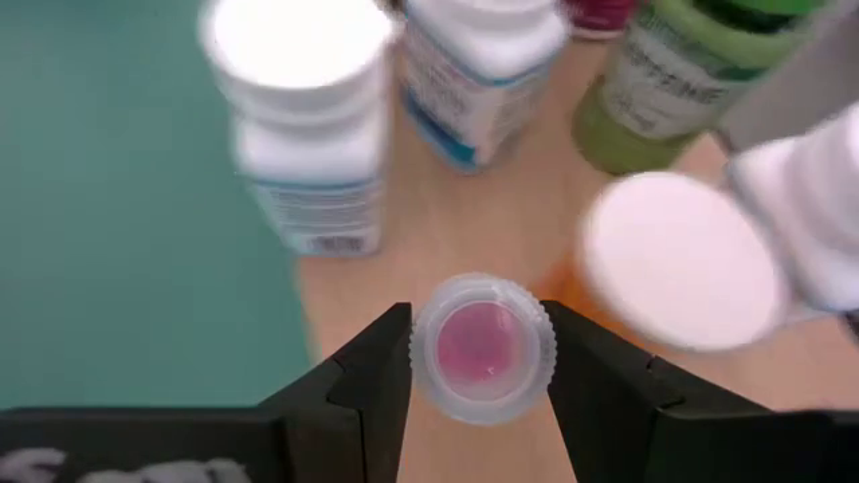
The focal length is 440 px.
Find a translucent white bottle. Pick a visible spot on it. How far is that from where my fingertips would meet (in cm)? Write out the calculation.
Where the fingertips would meet: pixel (473, 317), depth ≈ 10.9 cm
Translucent white bottle: pixel (485, 44), depth ≈ 12.6 cm
Ahead = object depth - fingertip depth = 12.6 - 10.9 = 1.7 cm
Right of the fingertips ≈ 0.5 cm
Down from the fingertips ≈ -7.6 cm
Distance = √(ahead² + right² + down²) = √(1.7² + 0.5² + (-7.6)²) = 7.8 cm
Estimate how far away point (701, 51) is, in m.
0.127
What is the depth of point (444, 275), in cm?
16.4
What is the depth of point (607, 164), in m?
0.184
